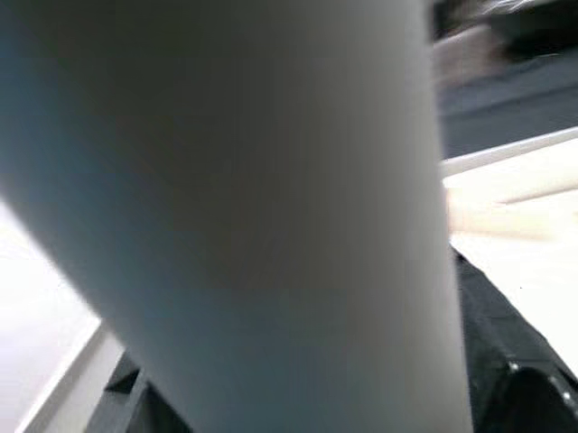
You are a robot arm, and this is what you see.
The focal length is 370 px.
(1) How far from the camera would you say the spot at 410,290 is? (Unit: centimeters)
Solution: 5.5
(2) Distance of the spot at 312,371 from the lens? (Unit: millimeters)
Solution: 59
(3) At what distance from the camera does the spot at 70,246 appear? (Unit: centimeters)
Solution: 5.2
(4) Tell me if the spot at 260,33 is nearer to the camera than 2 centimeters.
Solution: No
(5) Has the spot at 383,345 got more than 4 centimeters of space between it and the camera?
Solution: Yes
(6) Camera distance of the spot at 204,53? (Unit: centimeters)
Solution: 4.3
